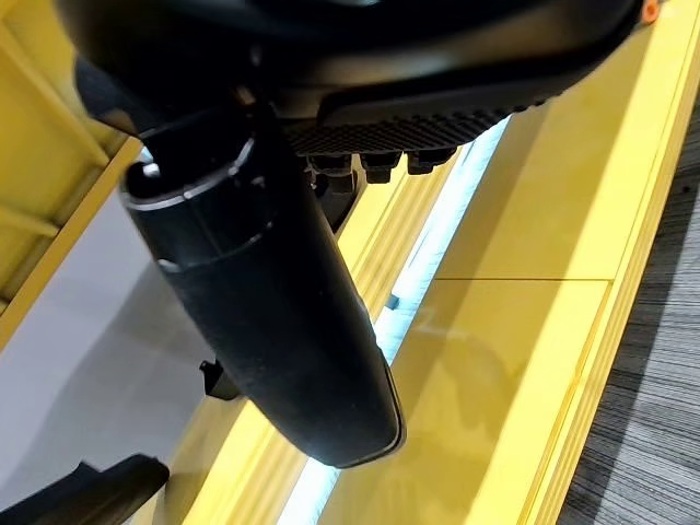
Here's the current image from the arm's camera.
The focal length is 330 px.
What's the camera depth reading for the spot at pixel (247, 20), in centimeters?
Around 4.1 centimetres
Does the spot at pixel (214, 236) fall at a range of less than 11 centimetres from the camera? (yes/no)
Yes
Distance of the spot at pixel (540, 298) from the lens, in centimeters?
Around 52.2 centimetres
Give me the direct distance from the spot at pixel (678, 424) to the spot at pixel (575, 364). (in centimeters)
Around 29.5 centimetres
What distance is the spot at pixel (549, 233) from the camera at, in centimeters?
Around 58.1 centimetres
